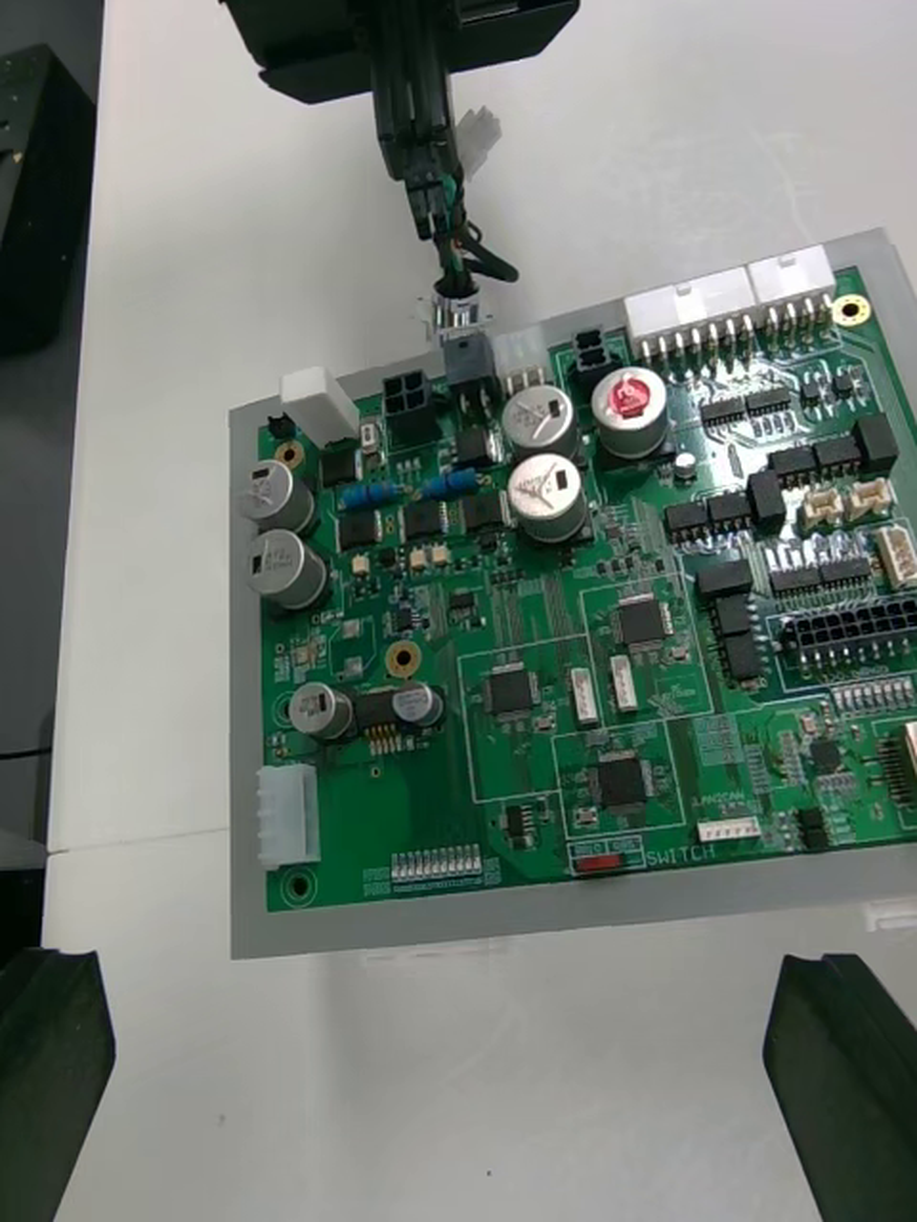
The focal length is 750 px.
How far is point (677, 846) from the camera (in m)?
0.162
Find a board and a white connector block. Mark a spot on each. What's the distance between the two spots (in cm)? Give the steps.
Board: at (820, 728), depth ≈ 16.1 cm
White connector block: at (316, 405), depth ≈ 20.0 cm
Offset across the image ≈ 14.0 cm
Depth offset = 20.0 - 16.1 = 3.9 cm
Straight-line distance = √(offset across the image² + depth offset²) = √(14.0² + 3.9²) = 14.5 cm
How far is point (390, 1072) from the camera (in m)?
0.308
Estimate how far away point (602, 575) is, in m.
0.185
